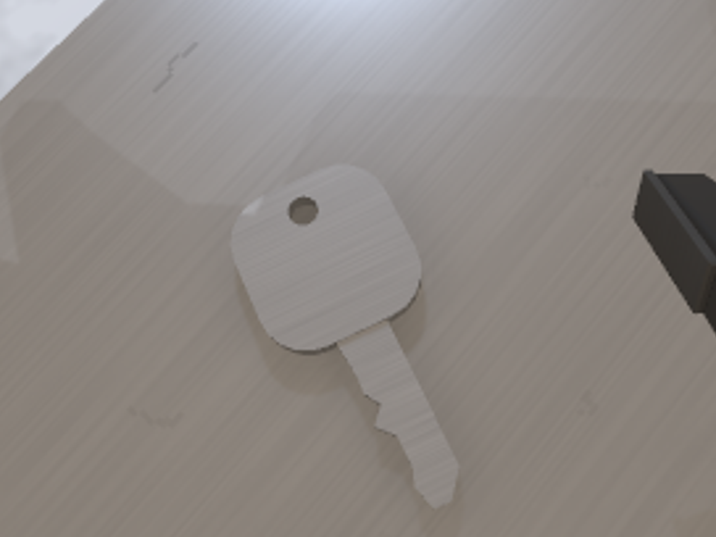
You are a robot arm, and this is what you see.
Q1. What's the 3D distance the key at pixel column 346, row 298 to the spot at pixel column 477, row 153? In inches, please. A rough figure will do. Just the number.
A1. 1

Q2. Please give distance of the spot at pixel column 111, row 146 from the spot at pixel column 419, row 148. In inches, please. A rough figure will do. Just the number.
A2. 2

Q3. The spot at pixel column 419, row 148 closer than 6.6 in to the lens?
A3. yes

